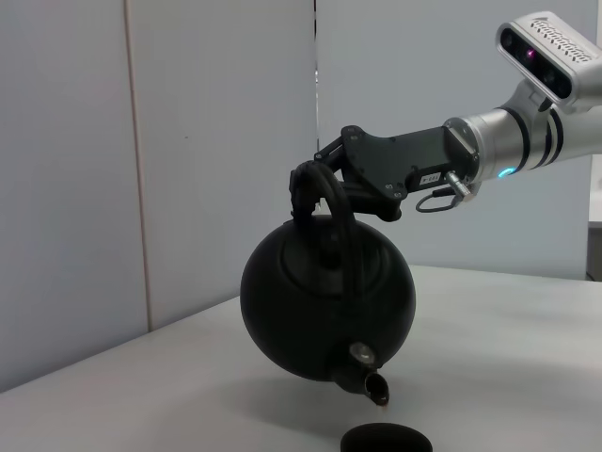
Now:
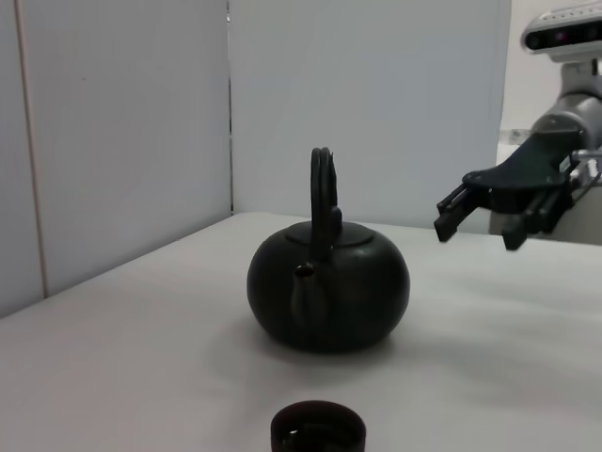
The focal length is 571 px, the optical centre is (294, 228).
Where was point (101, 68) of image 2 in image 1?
[202, 127]
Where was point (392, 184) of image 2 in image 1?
[480, 229]
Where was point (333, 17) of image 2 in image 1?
[416, 72]
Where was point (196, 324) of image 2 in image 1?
hidden
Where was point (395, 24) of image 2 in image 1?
[478, 74]
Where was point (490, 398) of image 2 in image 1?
[570, 435]
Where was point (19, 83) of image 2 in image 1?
[133, 142]
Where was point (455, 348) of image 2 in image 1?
[538, 388]
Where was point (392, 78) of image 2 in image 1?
hidden
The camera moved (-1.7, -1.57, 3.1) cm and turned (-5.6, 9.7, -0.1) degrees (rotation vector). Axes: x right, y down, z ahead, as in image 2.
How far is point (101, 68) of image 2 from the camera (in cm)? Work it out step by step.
In image 1: (202, 127)
Lens distortion: small
With the camera's turn undone = (202, 127) rotated by (5.6, -9.7, 0.1) degrees = (96, 62)
Shift in y = 62 - 68 = -6 px, too small to triangulate
Depth ~ 61.5 cm
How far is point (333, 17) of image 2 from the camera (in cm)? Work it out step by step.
In image 1: (416, 72)
Lens distortion: small
With the camera's turn undone = (416, 72) rotated by (5.6, -9.7, 0.1) degrees = (320, 14)
Shift in x = 320 - 333 = -13 px
Pixels from centre = 320 - 294 = 26 px
Depth = (focal length * move right - pixels from centre * move ahead) / shift = (571 * (-1.7) - 26 * 3.1) / (-13) = (-970.7 - 80.6) / (-13) = -1051.3 / (-13) = 80.9 cm
